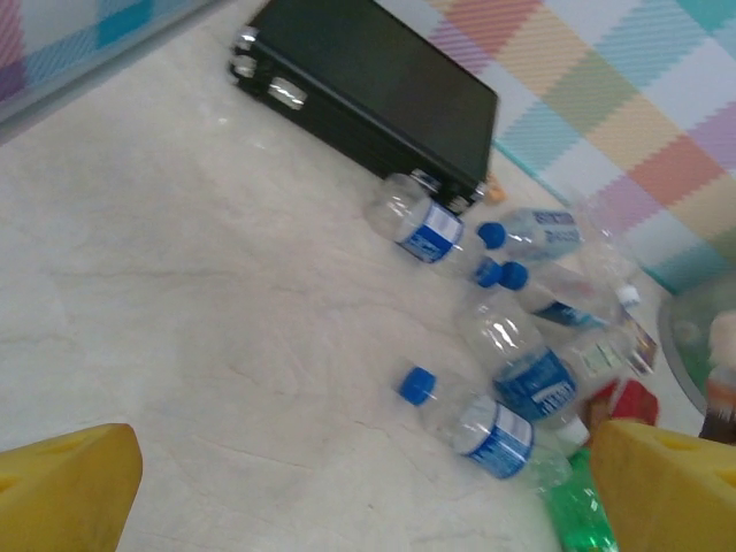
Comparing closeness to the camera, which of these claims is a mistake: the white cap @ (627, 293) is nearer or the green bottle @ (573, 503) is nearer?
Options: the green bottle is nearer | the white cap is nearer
the white cap is nearer
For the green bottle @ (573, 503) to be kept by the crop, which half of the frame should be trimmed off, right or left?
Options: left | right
left
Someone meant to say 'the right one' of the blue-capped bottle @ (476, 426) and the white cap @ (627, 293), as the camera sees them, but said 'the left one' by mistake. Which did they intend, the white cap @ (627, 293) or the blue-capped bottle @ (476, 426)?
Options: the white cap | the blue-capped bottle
the white cap
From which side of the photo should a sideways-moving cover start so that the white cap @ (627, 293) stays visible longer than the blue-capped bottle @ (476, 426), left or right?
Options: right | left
left
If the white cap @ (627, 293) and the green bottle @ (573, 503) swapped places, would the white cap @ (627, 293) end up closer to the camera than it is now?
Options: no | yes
yes
